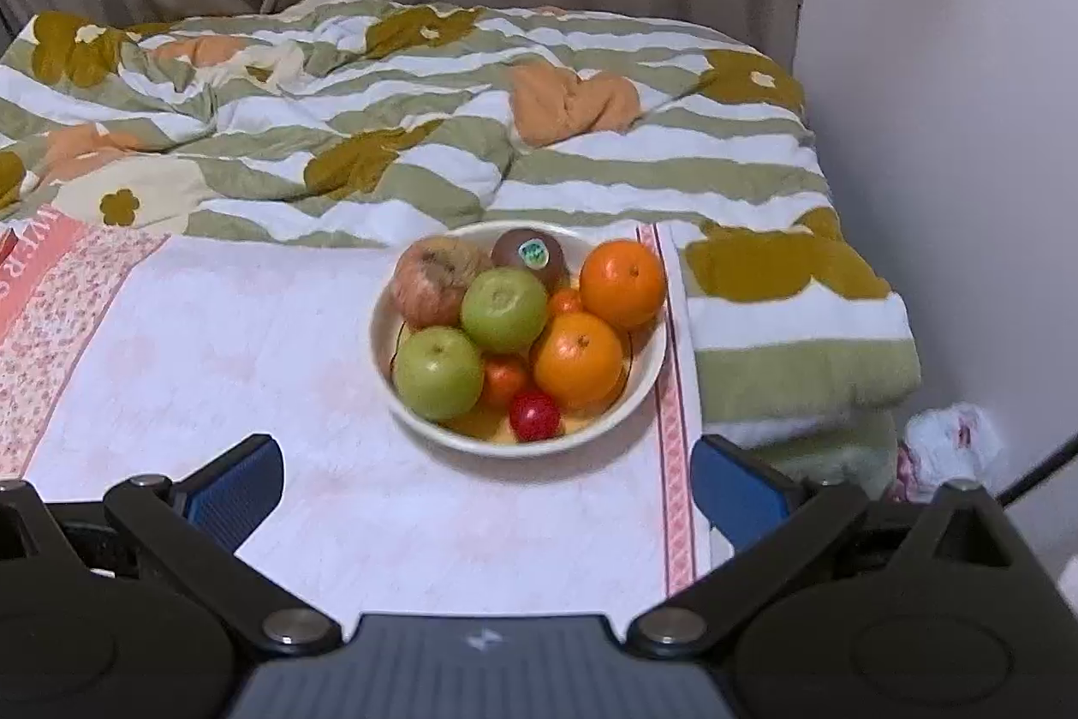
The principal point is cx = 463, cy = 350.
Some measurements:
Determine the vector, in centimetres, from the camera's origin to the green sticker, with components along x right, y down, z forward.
[4.1, -2.6, 44.9]

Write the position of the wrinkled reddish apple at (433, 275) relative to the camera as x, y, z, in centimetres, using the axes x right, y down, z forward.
[-3.0, -0.9, 40.9]

